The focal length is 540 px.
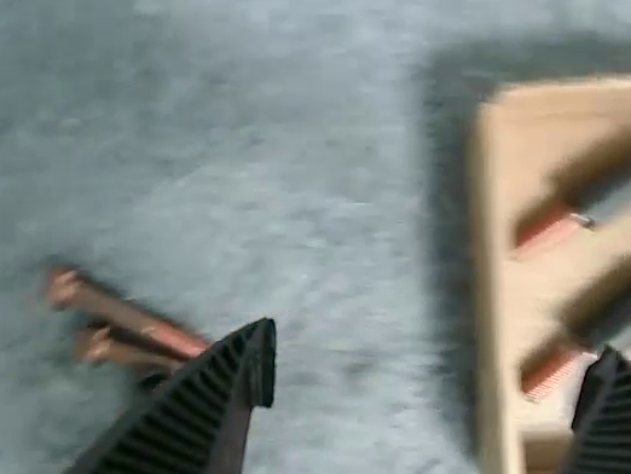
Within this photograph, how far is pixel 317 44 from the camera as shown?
0.225 metres

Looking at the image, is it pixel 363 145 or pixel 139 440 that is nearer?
pixel 139 440

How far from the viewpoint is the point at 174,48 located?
22.7 cm

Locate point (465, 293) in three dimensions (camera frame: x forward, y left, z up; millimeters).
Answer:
(232, -64, -24)

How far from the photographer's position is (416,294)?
0.233 m

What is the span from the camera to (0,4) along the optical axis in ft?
0.749

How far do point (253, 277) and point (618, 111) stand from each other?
0.533 feet

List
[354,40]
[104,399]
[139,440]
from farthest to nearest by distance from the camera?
[104,399], [354,40], [139,440]

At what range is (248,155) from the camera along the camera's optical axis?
230 mm

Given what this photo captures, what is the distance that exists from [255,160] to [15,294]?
0.397 feet

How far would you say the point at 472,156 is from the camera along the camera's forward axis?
22.4cm

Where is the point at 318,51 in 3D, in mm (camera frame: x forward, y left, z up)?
(225, -1, 77)

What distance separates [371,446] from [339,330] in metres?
0.054

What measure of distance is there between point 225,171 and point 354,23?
8.1cm

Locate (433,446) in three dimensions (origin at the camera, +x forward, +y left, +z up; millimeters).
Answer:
(238, -51, -91)

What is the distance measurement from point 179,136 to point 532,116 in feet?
0.476

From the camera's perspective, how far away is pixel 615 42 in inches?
8.65

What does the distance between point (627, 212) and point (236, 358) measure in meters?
0.187

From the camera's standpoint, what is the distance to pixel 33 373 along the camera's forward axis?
244 mm

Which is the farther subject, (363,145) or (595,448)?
(363,145)

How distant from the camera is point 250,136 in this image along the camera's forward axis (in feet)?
0.753

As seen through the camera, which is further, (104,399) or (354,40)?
(104,399)

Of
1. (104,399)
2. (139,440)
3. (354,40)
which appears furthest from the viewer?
(104,399)
